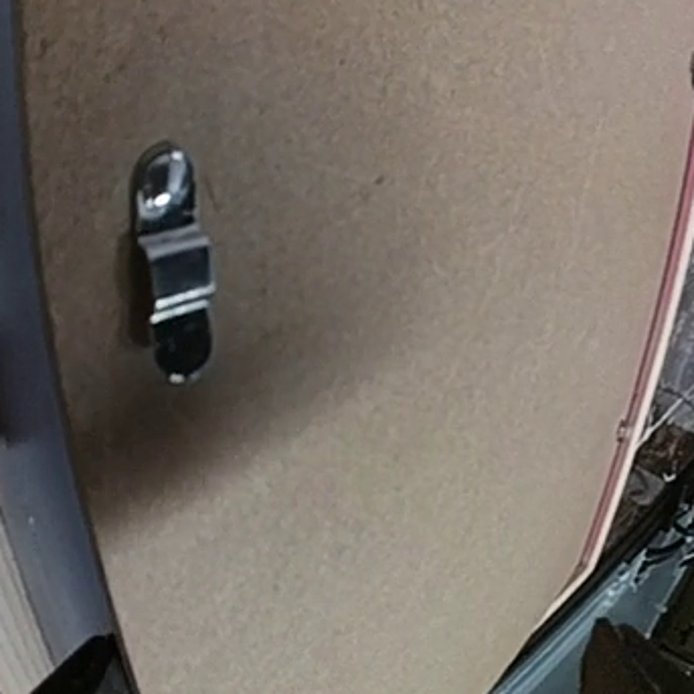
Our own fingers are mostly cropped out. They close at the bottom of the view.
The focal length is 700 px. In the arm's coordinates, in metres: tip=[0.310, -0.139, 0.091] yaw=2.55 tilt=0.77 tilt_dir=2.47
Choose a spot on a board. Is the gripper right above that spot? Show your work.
Board: pixel (385, 221)
Going straight down, the gripper lands at: (177, 508)
Offset right in the picture ≈ 0.062 m
Offset up in the picture ≈ 0.038 m
Picture right, in the arm's axes = (cos(yaw), sin(yaw)) = (cos(2.55), sin(2.55)) = (-0.830, 0.558)
Picture up, in the arm's axes = (-sin(yaw), cos(yaw)) = (-0.558, -0.830)
Move = offset right × picture right + offset up × picture up = 0.062 × (-0.830, 0.558) + 0.038 × (-0.558, -0.830) = (-0.073, 0.003) m
Goal = tip + move = (0.310, -0.139) + (-0.073, 0.003) = (0.237, -0.136) m
Distance to move = √((-0.073)² + 0.003²) = 0.073 m
Lined up (within 0.02 m)? 0.073 ≥ 0.02, so no
